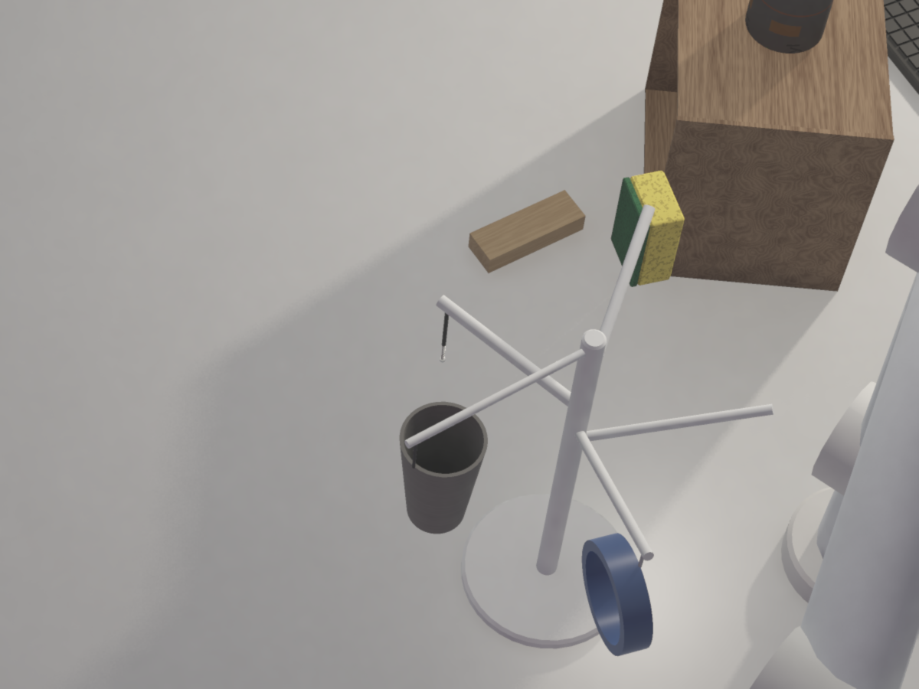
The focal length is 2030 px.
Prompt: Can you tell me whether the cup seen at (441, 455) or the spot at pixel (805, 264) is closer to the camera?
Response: the cup seen at (441, 455)

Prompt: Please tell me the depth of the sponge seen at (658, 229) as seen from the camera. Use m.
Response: 1.69 meters

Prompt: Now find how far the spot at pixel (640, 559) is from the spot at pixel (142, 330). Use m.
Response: 0.66 meters

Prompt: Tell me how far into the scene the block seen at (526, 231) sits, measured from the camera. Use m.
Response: 2.08 meters

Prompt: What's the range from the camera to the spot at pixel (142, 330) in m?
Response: 2.01 meters

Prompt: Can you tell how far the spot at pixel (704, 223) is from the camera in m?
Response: 2.01 meters

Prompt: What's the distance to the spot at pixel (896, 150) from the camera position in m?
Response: 2.20 meters

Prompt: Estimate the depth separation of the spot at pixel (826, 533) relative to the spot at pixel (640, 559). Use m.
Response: 0.29 meters

